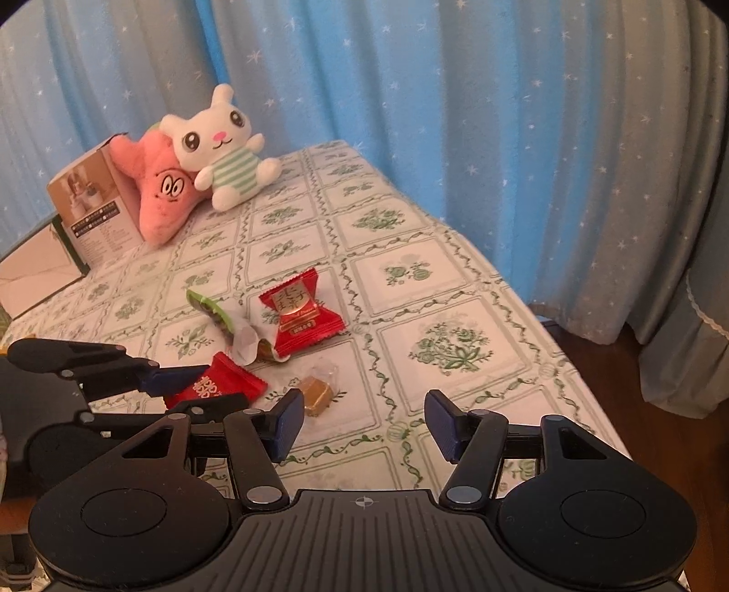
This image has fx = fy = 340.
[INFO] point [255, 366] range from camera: 25 cm
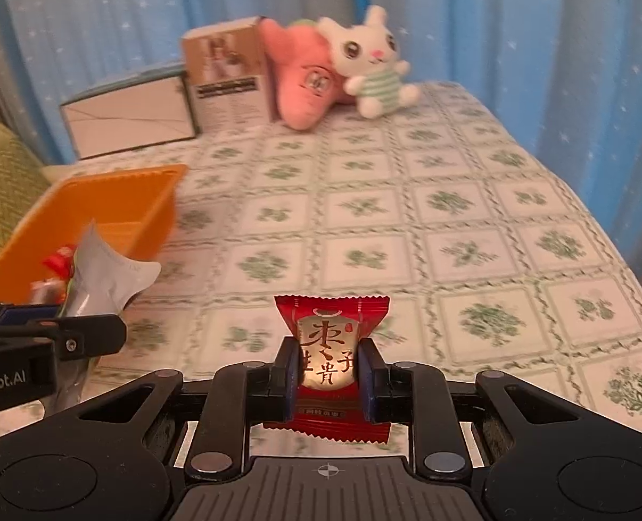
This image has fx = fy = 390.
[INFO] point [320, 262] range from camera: 38 cm
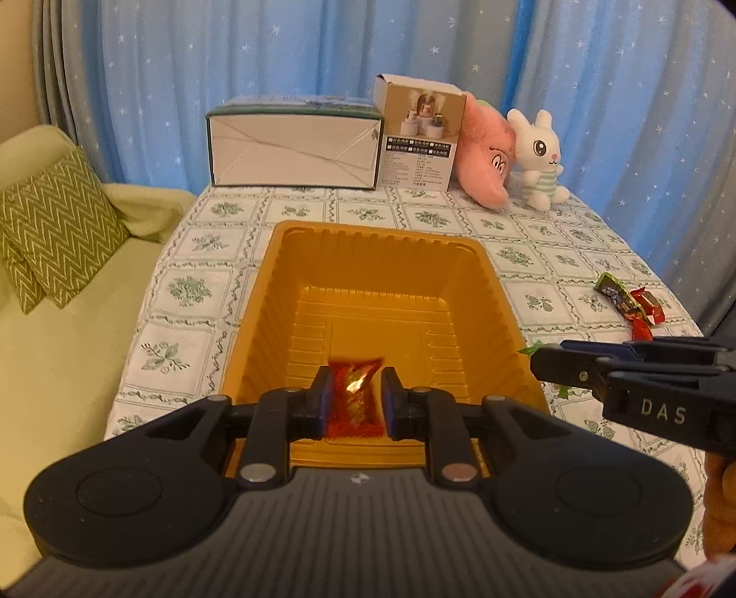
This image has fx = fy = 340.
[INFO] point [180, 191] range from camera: 89 cm
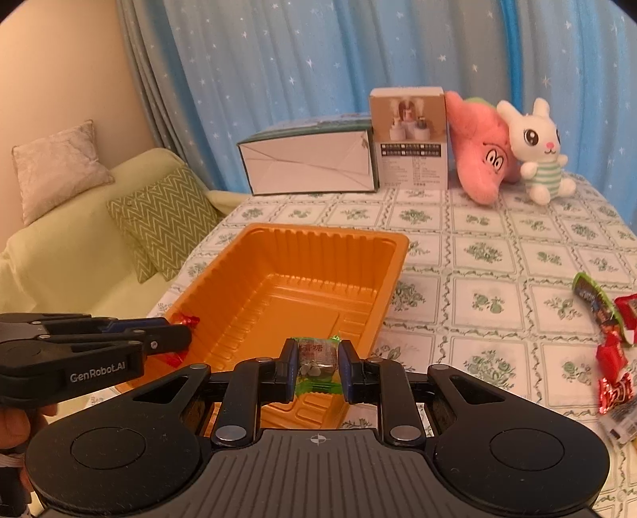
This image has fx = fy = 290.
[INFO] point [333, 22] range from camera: 62 cm
